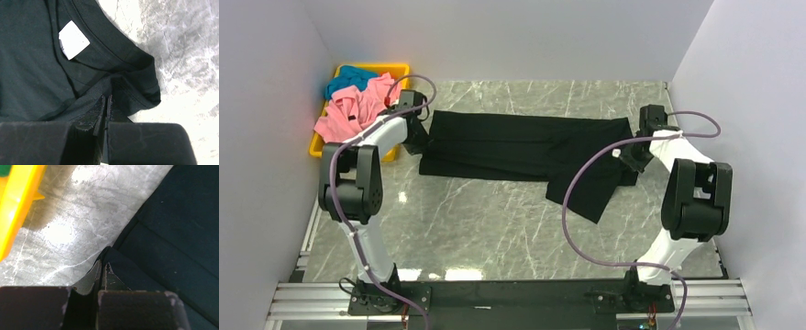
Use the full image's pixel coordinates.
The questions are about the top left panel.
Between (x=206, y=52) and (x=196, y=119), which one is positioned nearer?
(x=206, y=52)

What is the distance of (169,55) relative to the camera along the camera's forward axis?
14.1 cm

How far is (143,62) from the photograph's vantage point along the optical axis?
0.486 ft

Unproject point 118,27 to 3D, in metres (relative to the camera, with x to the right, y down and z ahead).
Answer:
(0.006, -0.055, 0.138)

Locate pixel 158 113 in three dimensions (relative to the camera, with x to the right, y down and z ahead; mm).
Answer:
(63, 43, 183)

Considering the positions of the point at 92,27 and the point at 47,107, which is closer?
the point at 92,27

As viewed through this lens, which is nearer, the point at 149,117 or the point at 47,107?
the point at 149,117

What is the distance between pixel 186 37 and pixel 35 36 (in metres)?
0.166

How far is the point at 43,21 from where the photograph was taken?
5.74 inches

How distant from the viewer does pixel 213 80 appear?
145 millimetres

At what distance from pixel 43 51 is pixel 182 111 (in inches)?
7.62

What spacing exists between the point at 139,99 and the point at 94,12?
0.109 m

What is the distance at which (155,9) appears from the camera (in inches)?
4.84

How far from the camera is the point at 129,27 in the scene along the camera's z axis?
0.444 feet

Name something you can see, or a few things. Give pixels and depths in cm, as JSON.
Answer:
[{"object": "white tag", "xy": [73, 40], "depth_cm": 15.2}]

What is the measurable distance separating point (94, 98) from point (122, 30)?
0.090 meters

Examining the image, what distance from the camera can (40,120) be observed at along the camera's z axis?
0.240 meters

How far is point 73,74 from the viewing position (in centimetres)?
17.7
